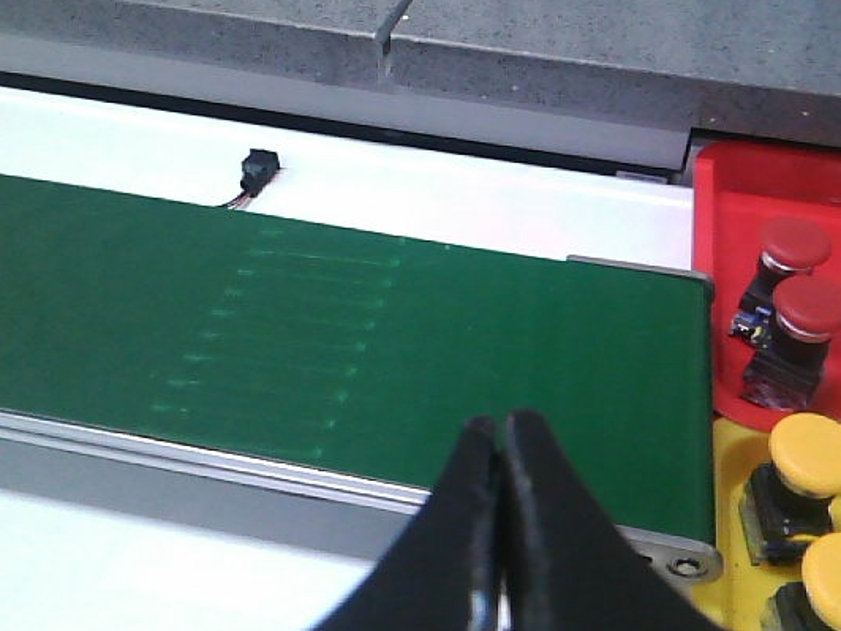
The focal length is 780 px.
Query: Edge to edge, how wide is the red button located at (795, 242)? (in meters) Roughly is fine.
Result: Maybe 0.04 meters.
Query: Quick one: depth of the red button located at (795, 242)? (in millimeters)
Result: Approximately 421 millimeters.
